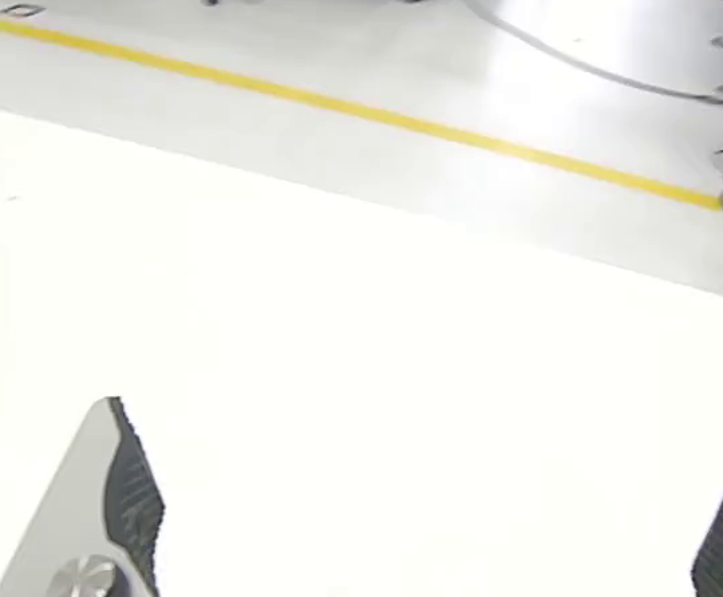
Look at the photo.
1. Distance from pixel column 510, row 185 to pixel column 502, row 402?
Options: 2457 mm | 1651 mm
1651 mm
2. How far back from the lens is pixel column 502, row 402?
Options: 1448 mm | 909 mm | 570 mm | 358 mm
358 mm
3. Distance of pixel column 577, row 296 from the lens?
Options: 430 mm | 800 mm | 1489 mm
430 mm
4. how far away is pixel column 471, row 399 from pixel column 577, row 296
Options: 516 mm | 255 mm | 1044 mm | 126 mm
126 mm
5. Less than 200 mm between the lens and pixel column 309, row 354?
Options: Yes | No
No
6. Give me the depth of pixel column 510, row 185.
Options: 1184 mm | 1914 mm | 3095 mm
1914 mm
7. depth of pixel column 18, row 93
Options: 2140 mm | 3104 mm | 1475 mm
2140 mm
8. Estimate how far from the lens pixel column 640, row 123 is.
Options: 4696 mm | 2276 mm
2276 mm
